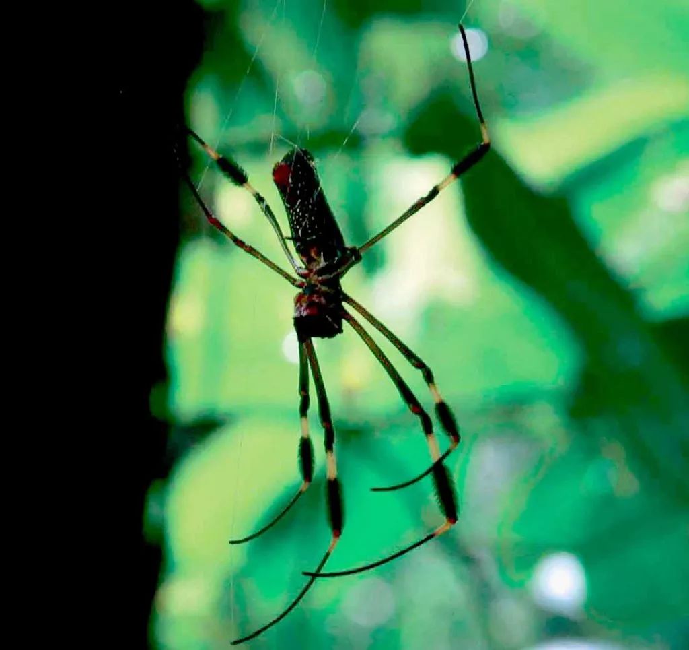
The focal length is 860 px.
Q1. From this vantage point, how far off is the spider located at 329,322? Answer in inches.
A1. 6.4 in.

